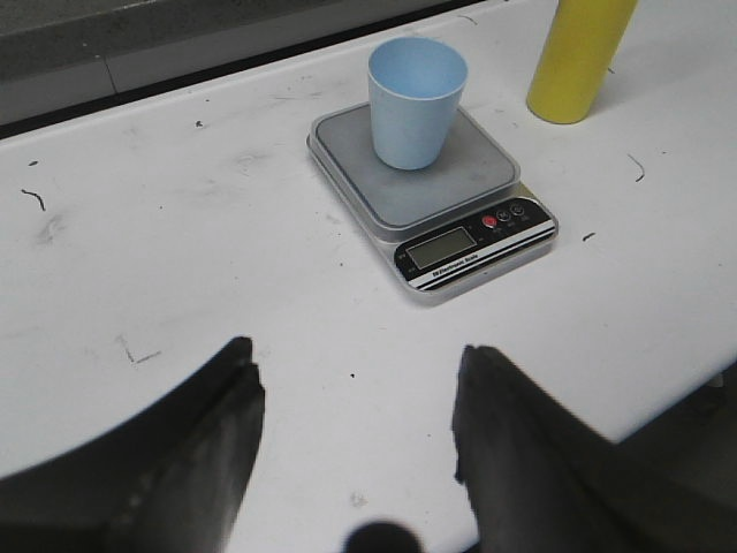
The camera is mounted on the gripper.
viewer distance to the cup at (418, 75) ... 454 mm
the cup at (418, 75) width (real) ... 65 mm
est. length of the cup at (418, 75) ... 100 mm
